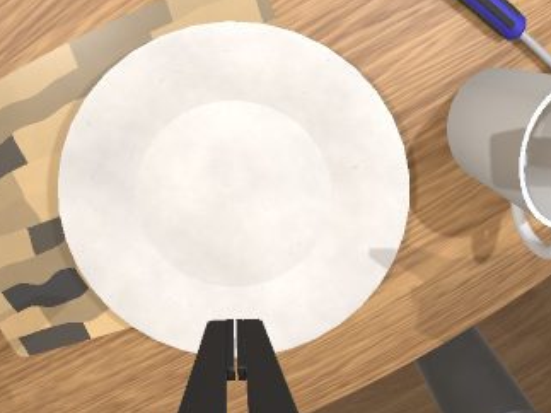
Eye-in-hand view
Depth aside, aligning with the screwdriver needs a move of 160 mm to the right and 124 mm up.
Depth-wise, along the approach, the plate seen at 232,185 lies in front of the fingers by 171 mm.
The forward offset of the screwdriver from the gripper's fingertips along the approach axis is 147 mm.
The gap between the jaw tips and pixel 152,342 is about 229 mm.
